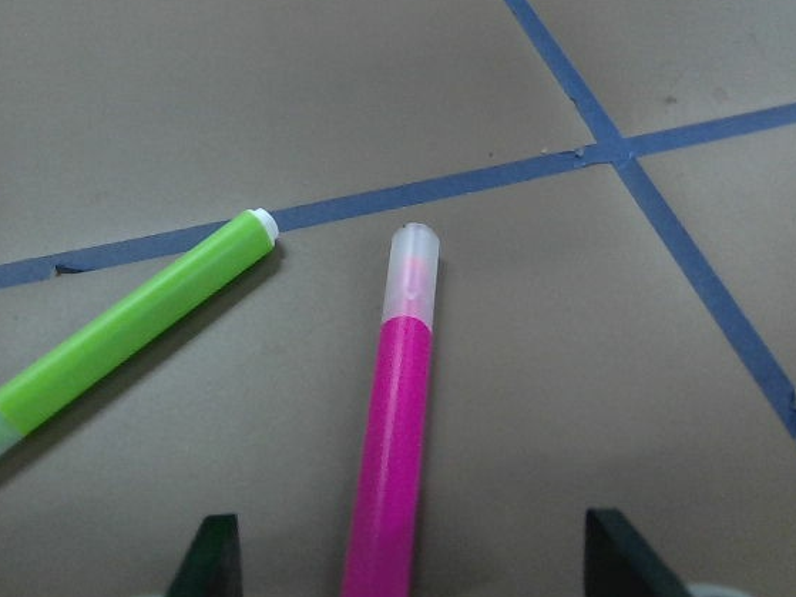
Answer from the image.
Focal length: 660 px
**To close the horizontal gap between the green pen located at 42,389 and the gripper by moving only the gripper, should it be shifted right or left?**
left

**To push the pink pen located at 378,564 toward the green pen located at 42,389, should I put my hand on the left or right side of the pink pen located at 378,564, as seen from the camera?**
right

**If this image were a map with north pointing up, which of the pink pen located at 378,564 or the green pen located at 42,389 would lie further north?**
the green pen

